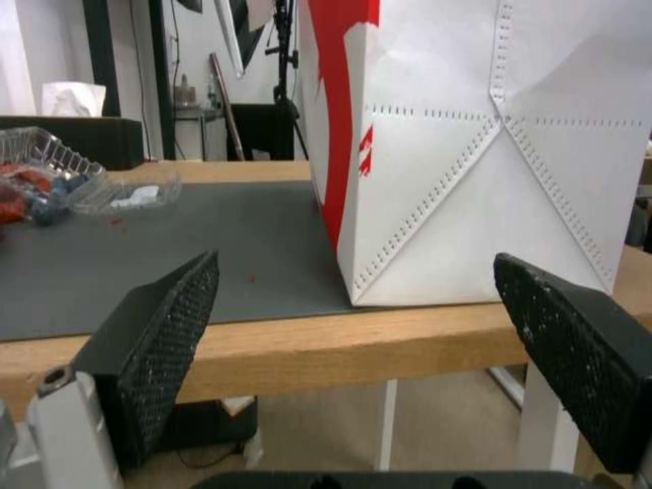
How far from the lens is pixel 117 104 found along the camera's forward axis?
882mm

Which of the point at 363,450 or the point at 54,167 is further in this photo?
the point at 363,450

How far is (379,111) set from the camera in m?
0.19

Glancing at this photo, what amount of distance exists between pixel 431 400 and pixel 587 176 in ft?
4.38

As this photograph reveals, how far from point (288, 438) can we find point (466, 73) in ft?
3.87

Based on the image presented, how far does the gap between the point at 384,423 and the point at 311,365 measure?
0.93 m

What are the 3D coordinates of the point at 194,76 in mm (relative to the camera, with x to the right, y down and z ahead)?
(-1044, -987, 2548)

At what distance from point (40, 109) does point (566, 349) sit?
98.1 centimetres

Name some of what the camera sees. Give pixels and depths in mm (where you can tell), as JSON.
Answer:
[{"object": "clear tray", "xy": [68, 180]}, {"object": "mat", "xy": [255, 238], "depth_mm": 339}]

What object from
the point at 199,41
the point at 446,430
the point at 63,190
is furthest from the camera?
the point at 199,41

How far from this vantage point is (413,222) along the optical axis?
209 mm

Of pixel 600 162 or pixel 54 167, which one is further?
pixel 54 167

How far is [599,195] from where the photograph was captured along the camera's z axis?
21.7 cm

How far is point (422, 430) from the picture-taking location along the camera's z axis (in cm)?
127.5

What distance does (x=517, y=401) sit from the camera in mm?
1405

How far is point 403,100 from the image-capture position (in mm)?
193

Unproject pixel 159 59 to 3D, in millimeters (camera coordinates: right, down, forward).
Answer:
(-663, -546, 1276)

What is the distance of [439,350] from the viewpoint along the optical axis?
194mm
